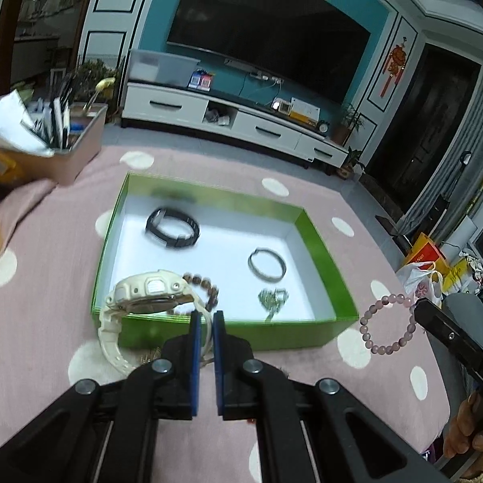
Does the black watch at (181, 242) surpass 20 cm in width?
A: No B: Yes
A
Estimate the camera's range to the cream watch at (150, 292).
A: 11 cm B: 20 cm
A
From where this photo was taken, how far away is the green box?
A: 20 cm B: 30 cm
A
Depth of the black watch at (181, 242) from the viewer?
A: 32 cm B: 59 cm C: 18 cm D: 10 cm
A
